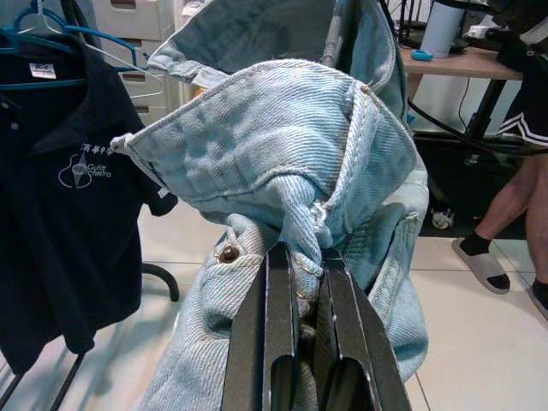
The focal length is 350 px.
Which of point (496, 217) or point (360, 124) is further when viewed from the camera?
point (496, 217)

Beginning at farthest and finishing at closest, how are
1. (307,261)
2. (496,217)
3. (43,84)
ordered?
(496,217) → (43,84) → (307,261)

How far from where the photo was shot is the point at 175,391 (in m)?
0.10

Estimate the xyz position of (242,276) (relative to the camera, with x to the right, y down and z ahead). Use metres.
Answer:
(-0.010, 0.022, 0.103)

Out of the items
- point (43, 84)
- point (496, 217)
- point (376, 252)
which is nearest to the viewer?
point (376, 252)

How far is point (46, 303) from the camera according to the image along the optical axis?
2.211 feet

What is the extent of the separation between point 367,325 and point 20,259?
0.71 metres

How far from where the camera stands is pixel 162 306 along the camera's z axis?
42.30 inches

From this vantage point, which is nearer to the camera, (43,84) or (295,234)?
(295,234)

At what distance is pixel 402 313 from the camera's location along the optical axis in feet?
0.39

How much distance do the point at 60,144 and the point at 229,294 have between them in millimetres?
605

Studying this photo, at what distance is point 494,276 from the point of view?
125.0cm

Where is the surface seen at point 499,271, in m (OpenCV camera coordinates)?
(0.820, 0.245, 1.263)

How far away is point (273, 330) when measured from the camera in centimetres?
7.0

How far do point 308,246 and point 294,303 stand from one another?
0.02m

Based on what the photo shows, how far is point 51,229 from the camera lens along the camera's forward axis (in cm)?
62.6

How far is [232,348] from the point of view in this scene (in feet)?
0.23

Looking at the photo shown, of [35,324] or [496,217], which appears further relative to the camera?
[496,217]

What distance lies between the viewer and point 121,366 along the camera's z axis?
2.972 ft

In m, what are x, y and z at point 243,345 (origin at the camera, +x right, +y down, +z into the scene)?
(-0.007, 0.028, 0.069)

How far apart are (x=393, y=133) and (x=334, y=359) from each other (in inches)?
2.68

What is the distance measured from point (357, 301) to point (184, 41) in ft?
0.69

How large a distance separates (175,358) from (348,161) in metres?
0.08
